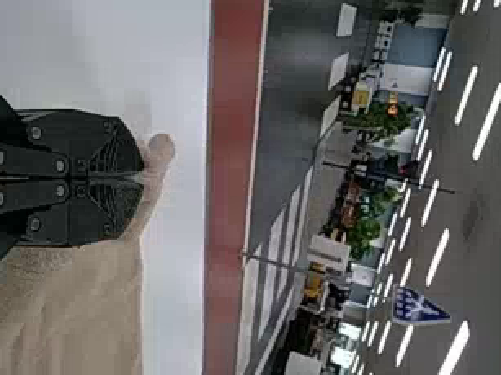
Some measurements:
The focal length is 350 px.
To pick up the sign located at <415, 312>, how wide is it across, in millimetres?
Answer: 418 millimetres wide.
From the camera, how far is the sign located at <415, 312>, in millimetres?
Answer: Close to 3080 millimetres.
